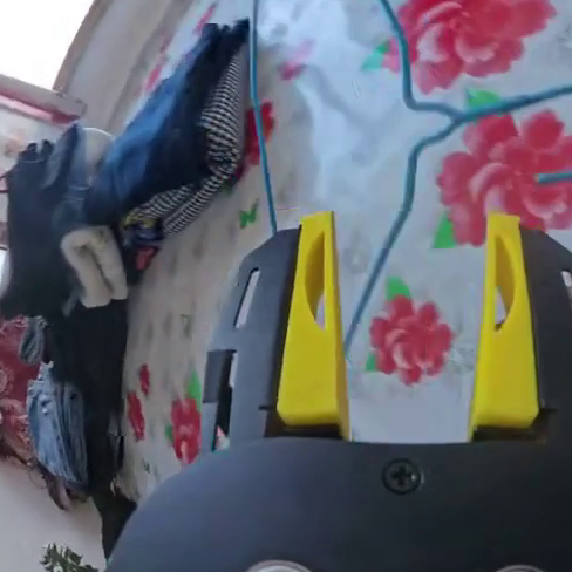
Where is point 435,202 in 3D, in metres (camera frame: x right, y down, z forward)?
(0.145, -0.080, 0.290)

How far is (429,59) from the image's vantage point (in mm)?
303

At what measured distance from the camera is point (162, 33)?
143.8 centimetres

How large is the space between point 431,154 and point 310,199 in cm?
17.5

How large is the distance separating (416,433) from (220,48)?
26.83 inches

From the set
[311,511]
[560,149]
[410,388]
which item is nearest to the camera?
[311,511]

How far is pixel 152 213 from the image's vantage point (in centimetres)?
65.6

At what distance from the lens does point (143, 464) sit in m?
0.949

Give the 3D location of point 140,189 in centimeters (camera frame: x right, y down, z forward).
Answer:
(-25.5, -14.9, 53.2)

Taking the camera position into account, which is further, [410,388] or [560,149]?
[410,388]

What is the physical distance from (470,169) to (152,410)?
2.875 ft

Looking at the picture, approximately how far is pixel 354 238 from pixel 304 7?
0.557 m

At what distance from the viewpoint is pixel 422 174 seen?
0.302 meters

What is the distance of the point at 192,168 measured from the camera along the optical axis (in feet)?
1.592

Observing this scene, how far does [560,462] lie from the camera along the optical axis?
1.56 inches

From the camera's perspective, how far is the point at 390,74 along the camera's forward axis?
34.6 cm

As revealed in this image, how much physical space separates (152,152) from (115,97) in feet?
5.112

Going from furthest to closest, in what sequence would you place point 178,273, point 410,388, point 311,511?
point 178,273
point 410,388
point 311,511

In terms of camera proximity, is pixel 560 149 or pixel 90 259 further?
pixel 90 259

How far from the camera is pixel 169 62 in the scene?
121.8cm

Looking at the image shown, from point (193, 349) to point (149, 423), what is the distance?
393mm

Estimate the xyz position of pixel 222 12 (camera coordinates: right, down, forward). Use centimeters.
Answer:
(-30.4, -94.3, 93.3)

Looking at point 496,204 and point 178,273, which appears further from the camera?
point 178,273
